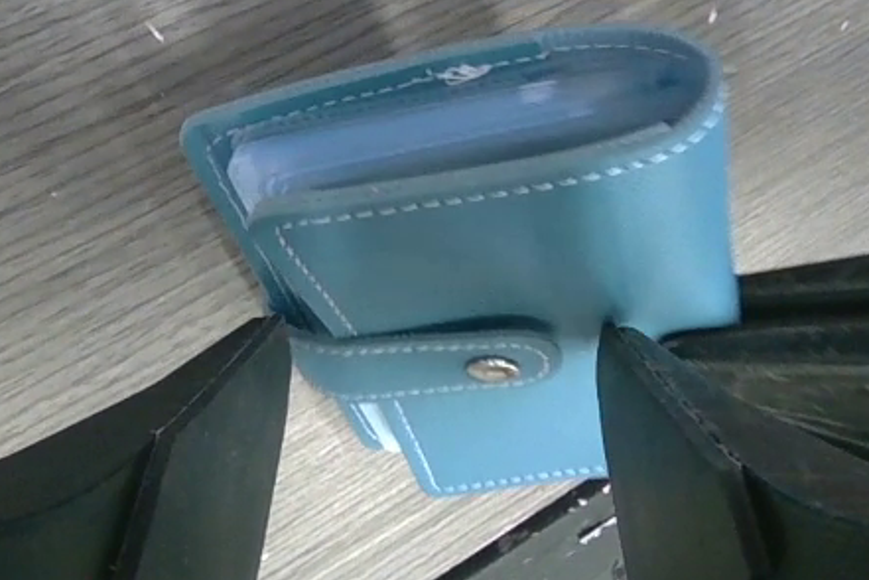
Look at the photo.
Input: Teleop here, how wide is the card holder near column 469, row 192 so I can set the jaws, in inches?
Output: Something like 3.0 in.
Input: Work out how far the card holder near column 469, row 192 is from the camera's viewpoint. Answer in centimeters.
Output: Estimated at 11.9 cm.
